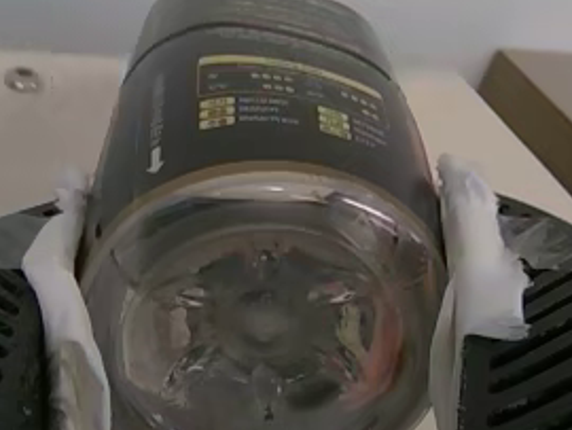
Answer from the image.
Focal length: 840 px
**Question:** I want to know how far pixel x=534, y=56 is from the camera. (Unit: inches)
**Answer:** It's 20.7 inches away.

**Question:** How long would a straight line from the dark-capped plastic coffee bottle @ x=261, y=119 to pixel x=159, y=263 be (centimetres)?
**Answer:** Just about 2.4 centimetres.

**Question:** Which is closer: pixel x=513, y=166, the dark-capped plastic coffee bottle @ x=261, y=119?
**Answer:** It's the dark-capped plastic coffee bottle @ x=261, y=119.

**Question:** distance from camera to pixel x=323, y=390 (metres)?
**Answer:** Maybe 0.118 metres.

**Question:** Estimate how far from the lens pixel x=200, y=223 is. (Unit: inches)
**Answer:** I'd say 4.2 inches.

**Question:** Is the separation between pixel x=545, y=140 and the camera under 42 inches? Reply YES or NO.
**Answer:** YES.

